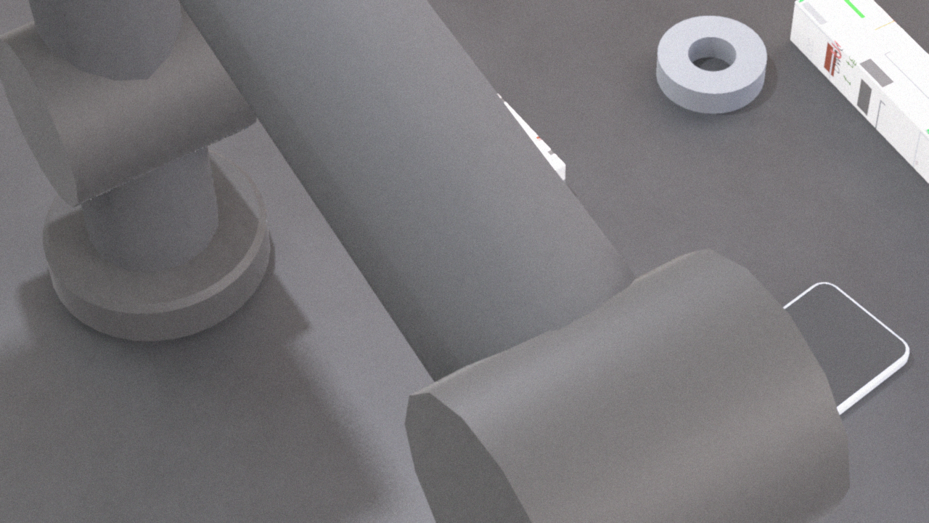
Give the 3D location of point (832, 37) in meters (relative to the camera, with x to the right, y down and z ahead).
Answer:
(0.240, -0.146, 1.418)

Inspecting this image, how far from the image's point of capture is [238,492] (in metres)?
1.248

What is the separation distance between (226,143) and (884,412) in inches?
18.03

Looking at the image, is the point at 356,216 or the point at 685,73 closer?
the point at 356,216

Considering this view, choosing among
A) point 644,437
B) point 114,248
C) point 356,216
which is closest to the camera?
point 644,437

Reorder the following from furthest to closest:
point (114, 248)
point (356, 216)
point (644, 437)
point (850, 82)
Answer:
point (850, 82) → point (114, 248) → point (356, 216) → point (644, 437)

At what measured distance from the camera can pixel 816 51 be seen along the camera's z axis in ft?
4.732

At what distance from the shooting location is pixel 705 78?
1.421 metres

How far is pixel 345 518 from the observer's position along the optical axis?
1.236 m

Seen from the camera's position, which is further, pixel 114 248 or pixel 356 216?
pixel 114 248

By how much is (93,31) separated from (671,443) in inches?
22.13

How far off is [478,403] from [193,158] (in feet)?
1.938

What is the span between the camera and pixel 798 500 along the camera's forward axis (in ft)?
2.378

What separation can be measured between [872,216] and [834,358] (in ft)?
0.404

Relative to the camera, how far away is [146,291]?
1298 millimetres

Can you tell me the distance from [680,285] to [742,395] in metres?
0.048

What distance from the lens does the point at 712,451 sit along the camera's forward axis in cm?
70.1

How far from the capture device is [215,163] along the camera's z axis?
1.362 m

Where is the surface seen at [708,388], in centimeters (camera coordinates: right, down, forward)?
(7.9, 4.1, 70.6)

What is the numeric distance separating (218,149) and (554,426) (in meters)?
0.758

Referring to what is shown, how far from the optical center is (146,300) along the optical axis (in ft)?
4.245

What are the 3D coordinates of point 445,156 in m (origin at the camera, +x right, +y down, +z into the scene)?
(-0.007, -0.037, 0.772)
